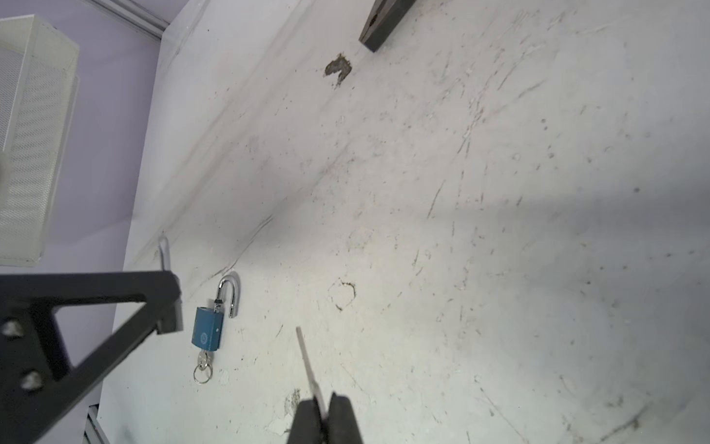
### Estimate how far from the lens pixel (560, 18) is.
a) 13.9 inches b) 6.7 inches
b

### For pixel (417, 390) and pixel (404, 17), which is farther from the camera?
a) pixel (417, 390) b) pixel (404, 17)
b

### Are the camera and pixel (331, 133) separated by more than 8 inches?
a) No b) Yes
b

### Report the depth value at pixel (138, 253).
a) 31.5 inches b) 8.7 inches c) 20.5 inches d) 13.3 inches
c

### Estimate the distance from the camera to pixel (345, 136).
a) 35.8 inches b) 9.9 inches c) 23.3 inches d) 15.2 inches
b

### What's the depth to pixel (242, 434)?
a) 10.5 inches b) 2.8 inches c) 5.4 inches
a

